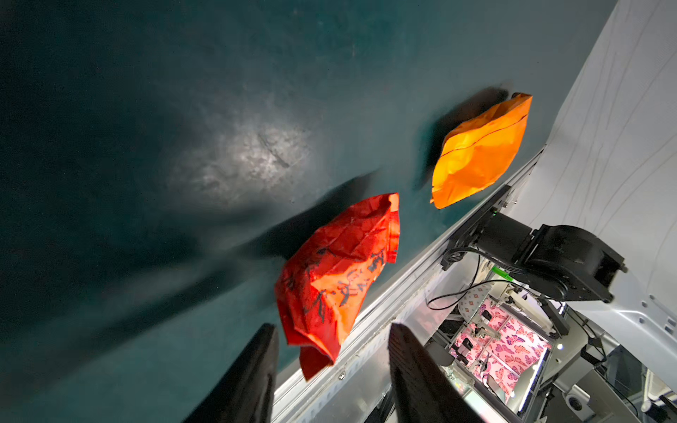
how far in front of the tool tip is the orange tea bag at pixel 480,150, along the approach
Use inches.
The orange tea bag at pixel 480,150 is 4.6 inches ahead.
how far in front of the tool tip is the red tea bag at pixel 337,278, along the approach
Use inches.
The red tea bag at pixel 337,278 is 0.6 inches ahead.
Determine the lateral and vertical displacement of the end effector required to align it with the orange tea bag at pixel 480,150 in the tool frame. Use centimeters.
The alignment correction needed for the orange tea bag at pixel 480,150 in the gripper frame is 11.1 centimeters right and 4.2 centimeters up.
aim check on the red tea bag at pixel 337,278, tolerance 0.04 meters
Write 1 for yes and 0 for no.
1
